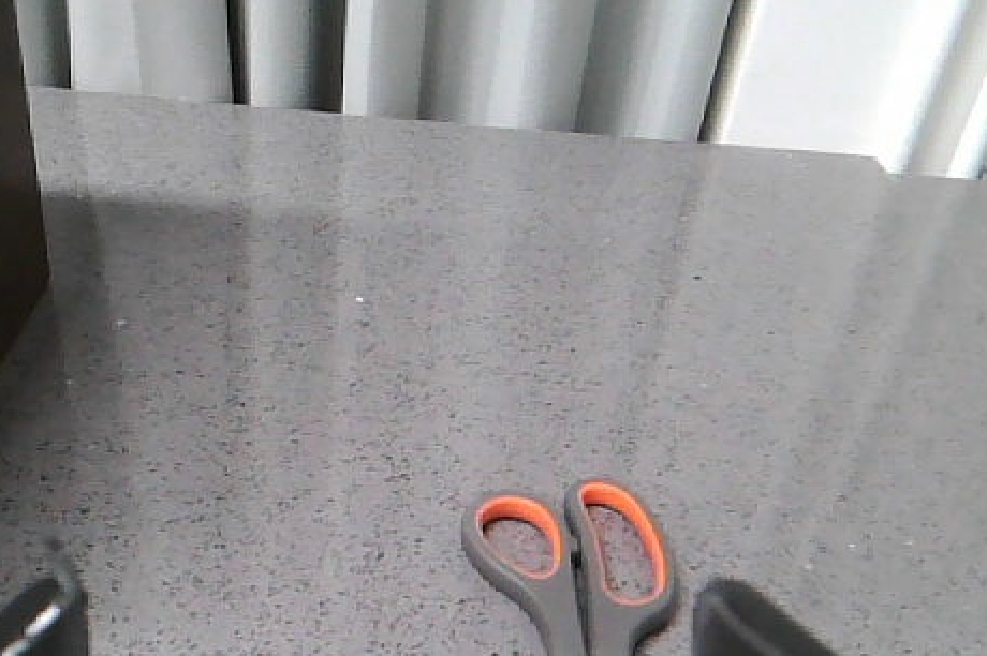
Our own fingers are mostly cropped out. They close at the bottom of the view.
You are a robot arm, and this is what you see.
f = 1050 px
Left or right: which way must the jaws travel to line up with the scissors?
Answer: Right
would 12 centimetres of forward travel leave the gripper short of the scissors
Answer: Yes
